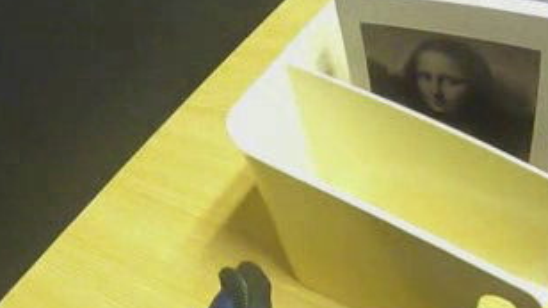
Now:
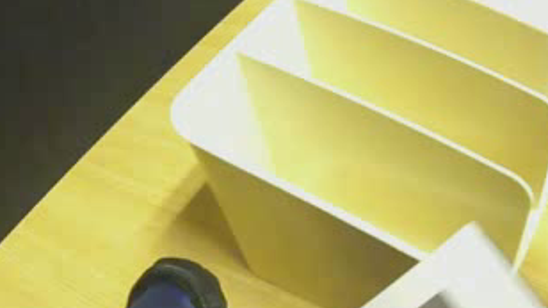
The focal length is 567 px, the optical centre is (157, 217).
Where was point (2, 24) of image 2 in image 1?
[46, 36]
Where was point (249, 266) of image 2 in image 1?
[297, 276]
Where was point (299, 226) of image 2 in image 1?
[351, 234]
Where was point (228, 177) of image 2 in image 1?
[281, 186]
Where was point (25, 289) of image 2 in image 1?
[69, 303]
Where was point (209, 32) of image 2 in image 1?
[243, 44]
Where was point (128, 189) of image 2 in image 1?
[170, 202]
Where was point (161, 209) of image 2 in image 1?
[203, 221]
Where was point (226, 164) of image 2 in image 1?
[280, 173]
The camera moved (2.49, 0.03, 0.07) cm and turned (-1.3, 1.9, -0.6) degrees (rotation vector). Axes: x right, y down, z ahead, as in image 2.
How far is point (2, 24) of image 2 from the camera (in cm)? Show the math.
In image 1: (46, 36)
Lens distortion: too large to triangulate
Depth ≈ 44.7 cm
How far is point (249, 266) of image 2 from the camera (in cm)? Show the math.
In image 1: (297, 276)
Lens distortion: too large to triangulate
Depth ≈ 47.5 cm
